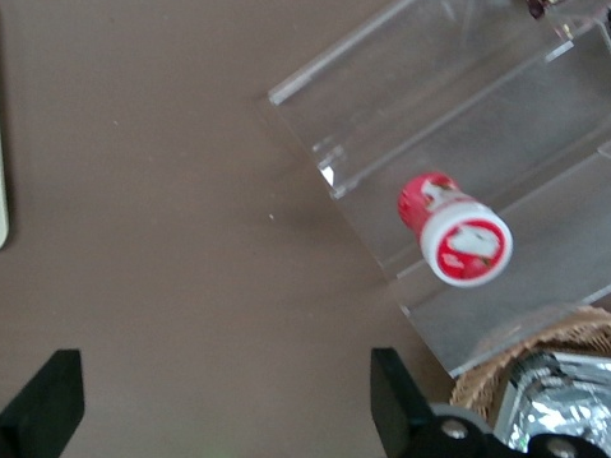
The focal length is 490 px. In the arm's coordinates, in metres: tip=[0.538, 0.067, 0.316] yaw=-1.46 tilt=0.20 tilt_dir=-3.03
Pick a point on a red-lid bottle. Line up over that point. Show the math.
Red-lid bottle: at (456, 232)
Where the gripper would land: (249, 128)
Error right in the picture ~ 0.132 m
Error up in the picture ~ -0.033 m
Picture right, in the arm's axes = (cos(yaw), sin(yaw)) = (cos(-1.46), sin(-1.46)) = (0.111, -0.994)
Picture up, in the arm's axes = (-sin(yaw), cos(yaw)) = (0.994, 0.111)
Move = error right * picture right + error up * picture up = 0.132 * (0.111, -0.994) + (-0.033) * (0.994, 0.111) = (-0.018, -0.135) m
New position = tip + move = (0.538, 0.067) + (-0.018, -0.135) = (0.520, -0.068) m
Distance to move = sqrt((-0.018)**2 + (-0.135)**2) = 0.136 m
Already lined up (within 0.02 m)? 0.136 >= 0.02, so no
